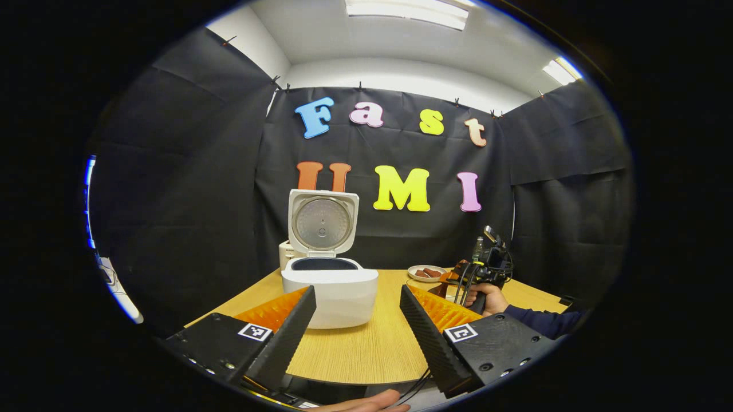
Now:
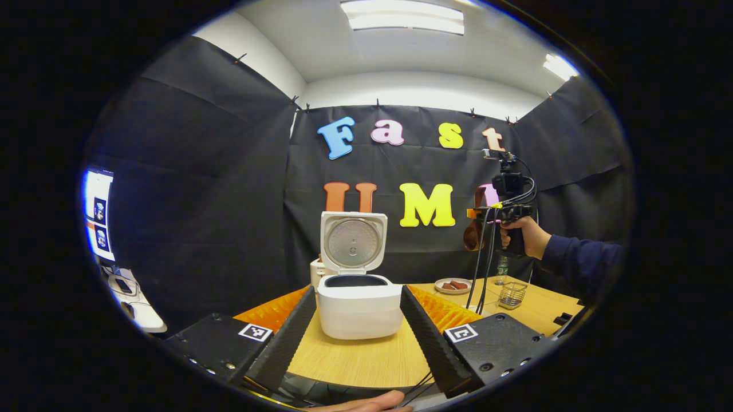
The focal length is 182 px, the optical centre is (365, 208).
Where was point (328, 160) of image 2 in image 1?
[303, 139]
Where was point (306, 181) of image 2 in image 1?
[278, 160]
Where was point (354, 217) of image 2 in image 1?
[324, 196]
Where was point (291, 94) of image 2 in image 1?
[273, 74]
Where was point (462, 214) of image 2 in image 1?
[438, 201]
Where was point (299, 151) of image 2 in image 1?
[274, 130]
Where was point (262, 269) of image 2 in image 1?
[232, 253]
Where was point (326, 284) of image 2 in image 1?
[294, 267]
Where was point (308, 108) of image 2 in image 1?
[289, 88]
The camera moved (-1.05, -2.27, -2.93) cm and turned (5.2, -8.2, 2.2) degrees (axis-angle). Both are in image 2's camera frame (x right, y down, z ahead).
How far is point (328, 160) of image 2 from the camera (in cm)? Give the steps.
In image 1: (303, 139)
Lens distortion: too large to triangulate
Depth ~ 111.4 cm
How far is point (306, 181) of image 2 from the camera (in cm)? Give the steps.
In image 1: (278, 160)
Lens distortion: too large to triangulate
Depth ~ 106.6 cm
